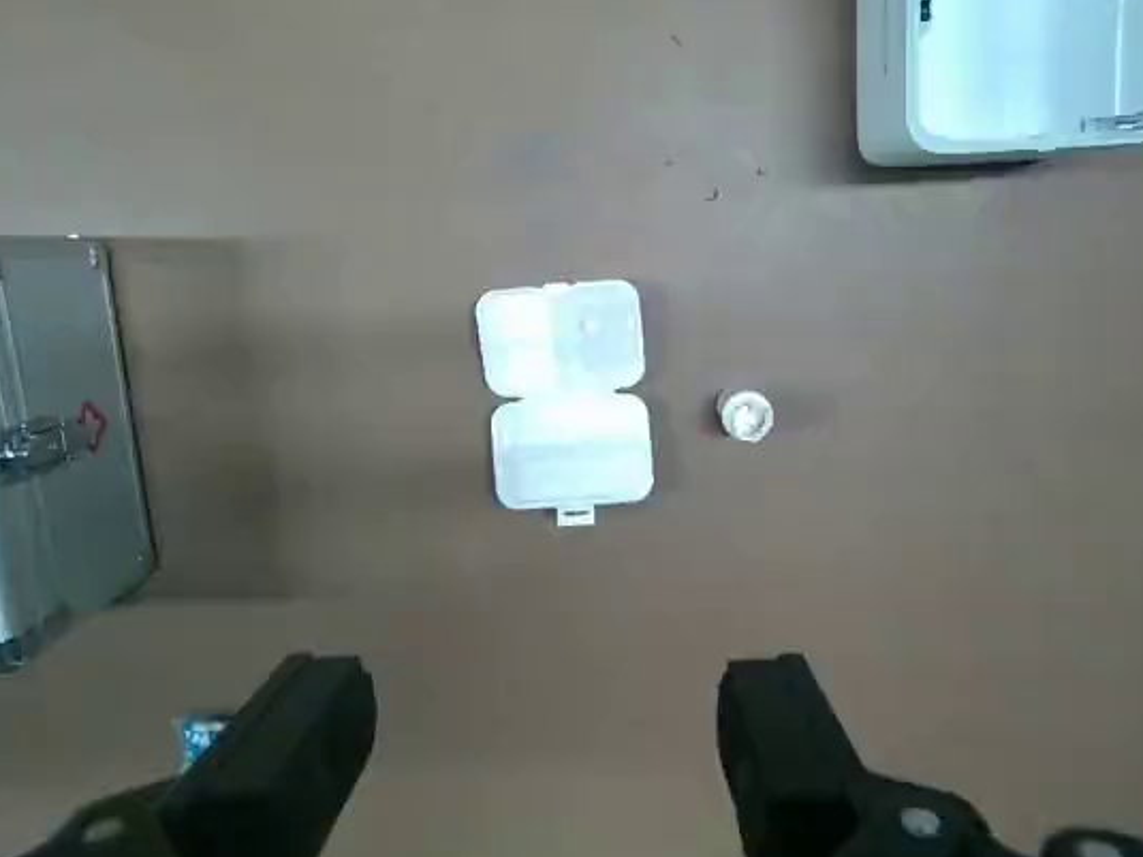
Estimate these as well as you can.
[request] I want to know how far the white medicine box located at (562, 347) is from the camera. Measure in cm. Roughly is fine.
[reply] 56
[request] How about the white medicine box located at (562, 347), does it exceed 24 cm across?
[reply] Nope
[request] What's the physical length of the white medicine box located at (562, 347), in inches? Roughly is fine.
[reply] 6
